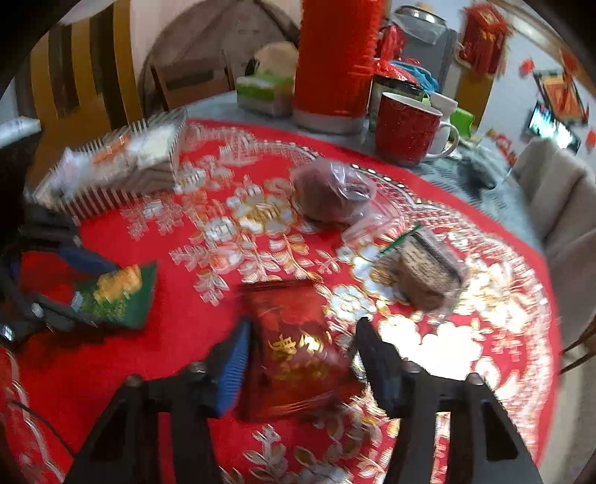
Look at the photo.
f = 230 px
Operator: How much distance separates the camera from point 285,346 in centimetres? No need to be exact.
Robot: ~9 cm.
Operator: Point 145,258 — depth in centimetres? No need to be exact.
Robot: ~15 cm.
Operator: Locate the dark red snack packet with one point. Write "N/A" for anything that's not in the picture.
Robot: 298,346
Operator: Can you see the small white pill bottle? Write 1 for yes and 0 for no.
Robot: 0
